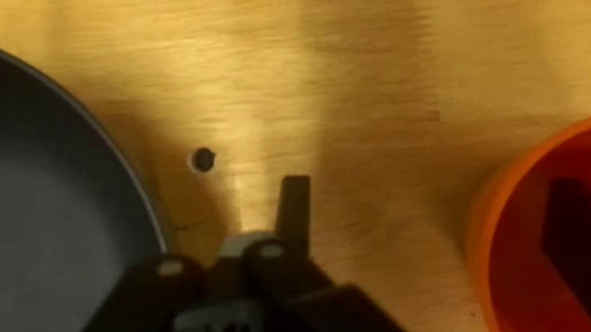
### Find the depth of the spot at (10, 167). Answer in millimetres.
244 mm

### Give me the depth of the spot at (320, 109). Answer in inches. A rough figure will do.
9 in

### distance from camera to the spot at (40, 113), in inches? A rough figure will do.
8 in

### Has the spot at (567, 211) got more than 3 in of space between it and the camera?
Yep

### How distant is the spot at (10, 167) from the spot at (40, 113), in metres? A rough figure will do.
0.04 m

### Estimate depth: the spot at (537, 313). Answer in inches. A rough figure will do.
9 in

